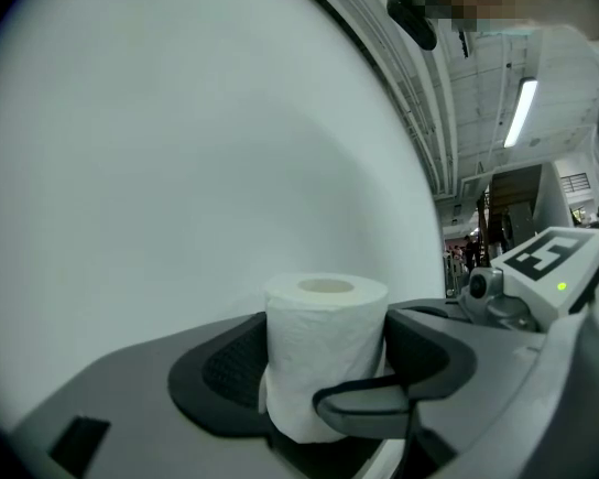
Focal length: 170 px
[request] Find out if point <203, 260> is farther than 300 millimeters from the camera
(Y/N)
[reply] N
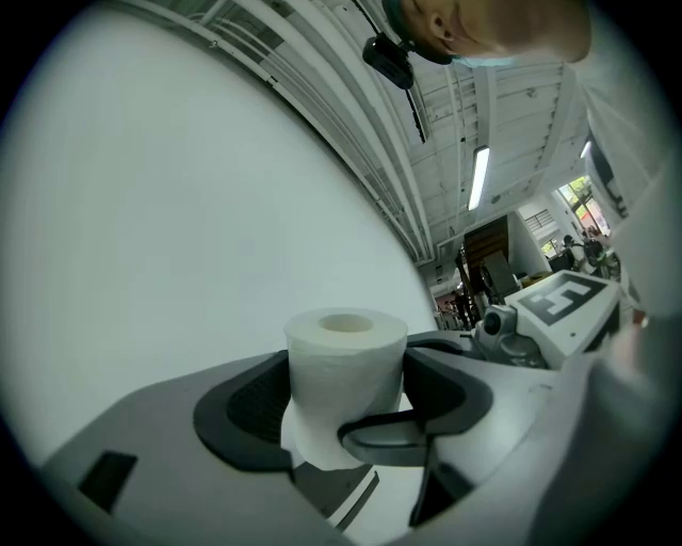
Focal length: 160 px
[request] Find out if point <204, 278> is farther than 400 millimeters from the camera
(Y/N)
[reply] N
